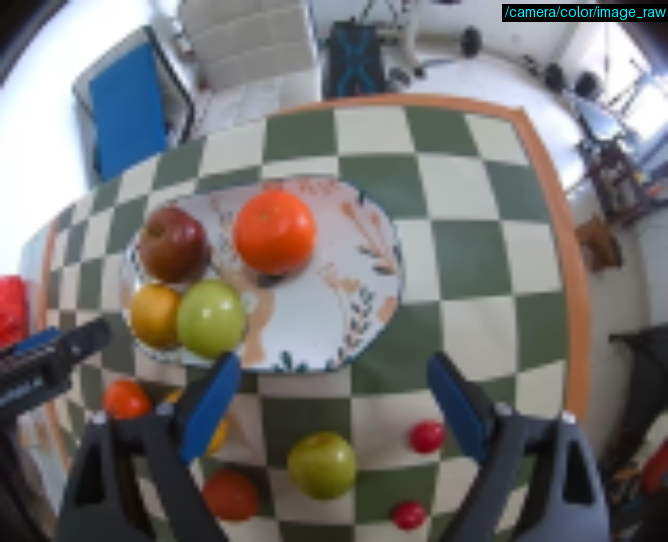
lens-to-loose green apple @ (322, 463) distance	6 in
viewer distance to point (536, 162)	9 in
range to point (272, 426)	8 in
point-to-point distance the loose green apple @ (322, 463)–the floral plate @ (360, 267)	6 in
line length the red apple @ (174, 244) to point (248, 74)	33 in
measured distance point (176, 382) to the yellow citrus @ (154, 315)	4 in
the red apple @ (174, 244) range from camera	7 in
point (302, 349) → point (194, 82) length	78 in
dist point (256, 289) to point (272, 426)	5 in
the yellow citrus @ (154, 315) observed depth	6 in
